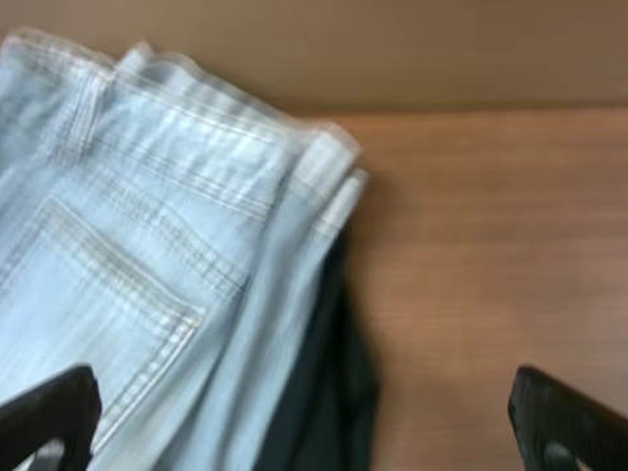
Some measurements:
Query: In this picture, how far from the camera is the surface at (478, 440)?
A) 87.8 cm
B) 47.3 cm
C) 163.1 cm
D) 25.5 cm
Result: D) 25.5 cm
Query: I'd like the distance from the camera to the surface at (98, 50).
A) 108.1 cm
B) 39.3 cm
C) 65.2 cm
D) 23.7 cm
Result: D) 23.7 cm
Query: From where the camera stands, is the surface at (105, 363) or the surface at (365, 340) closer?
A) the surface at (105, 363)
B) the surface at (365, 340)
Result: A) the surface at (105, 363)
Query: What distance is the surface at (73, 111) from the camera at?
A) 9.1 cm
B) 14.6 cm
C) 23.6 cm
Result: C) 23.6 cm
Query: How far do you reckon the surface at (98, 50) is from the surface at (474, 165)?
A) 43.6 cm
B) 24.8 cm
Result: B) 24.8 cm
